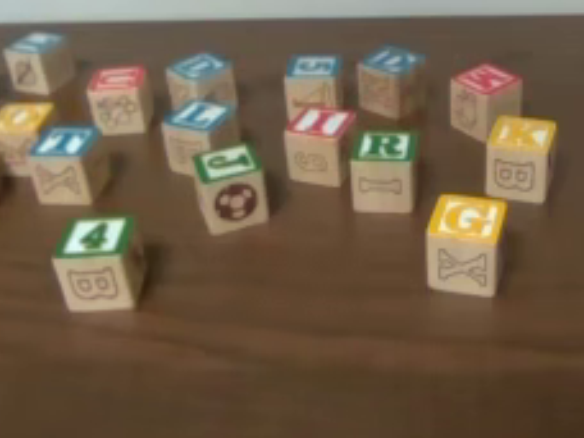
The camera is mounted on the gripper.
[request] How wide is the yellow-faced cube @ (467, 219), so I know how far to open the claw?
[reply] Looks like 3 centimetres.
